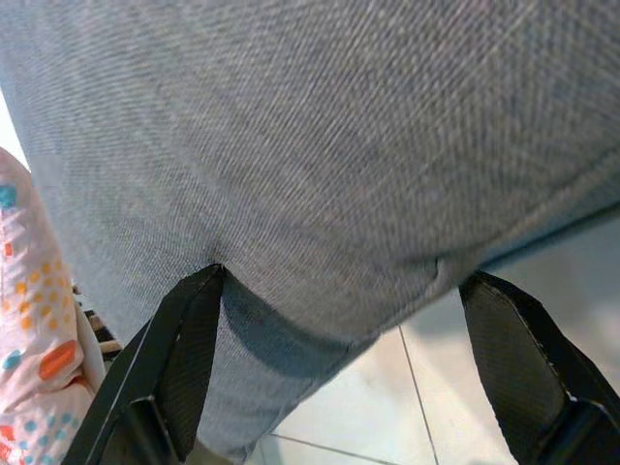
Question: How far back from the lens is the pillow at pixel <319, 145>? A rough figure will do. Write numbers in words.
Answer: Three inches

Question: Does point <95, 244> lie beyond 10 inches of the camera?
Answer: No

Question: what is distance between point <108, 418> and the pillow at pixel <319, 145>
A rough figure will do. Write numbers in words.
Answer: Two inches

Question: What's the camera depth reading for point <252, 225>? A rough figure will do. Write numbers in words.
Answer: Four inches

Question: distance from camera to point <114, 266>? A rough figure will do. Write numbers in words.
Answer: Five inches

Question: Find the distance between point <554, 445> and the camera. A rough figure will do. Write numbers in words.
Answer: Three inches

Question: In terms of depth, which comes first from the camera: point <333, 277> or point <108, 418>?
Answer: Point <108, 418>

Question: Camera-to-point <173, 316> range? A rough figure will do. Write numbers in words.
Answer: Three inches

